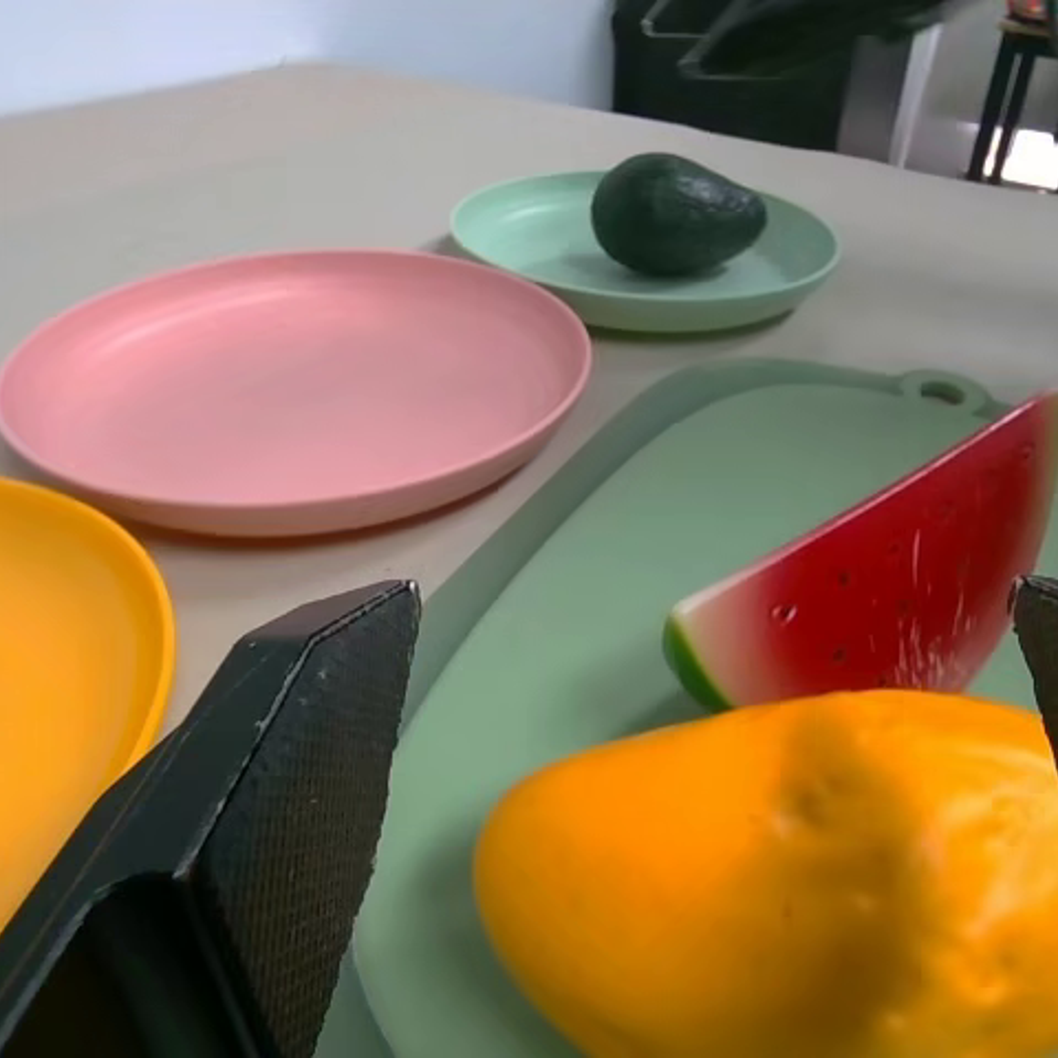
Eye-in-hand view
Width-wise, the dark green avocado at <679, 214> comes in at 0.07 m.
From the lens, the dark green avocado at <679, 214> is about 0.39 m away.
